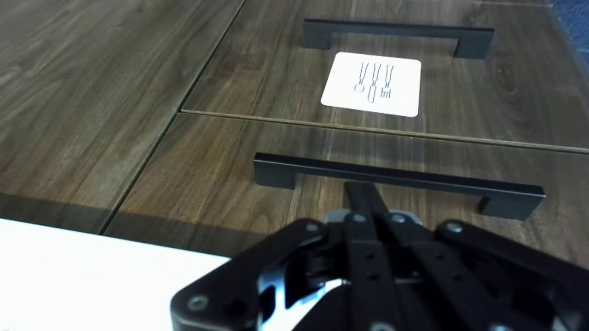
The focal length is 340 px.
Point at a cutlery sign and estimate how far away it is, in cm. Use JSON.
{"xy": [373, 85], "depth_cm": 38.0}
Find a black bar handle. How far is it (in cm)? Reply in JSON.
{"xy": [414, 177], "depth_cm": 25.8}
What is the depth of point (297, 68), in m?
0.408
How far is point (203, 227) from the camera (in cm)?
27.5
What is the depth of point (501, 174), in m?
0.296
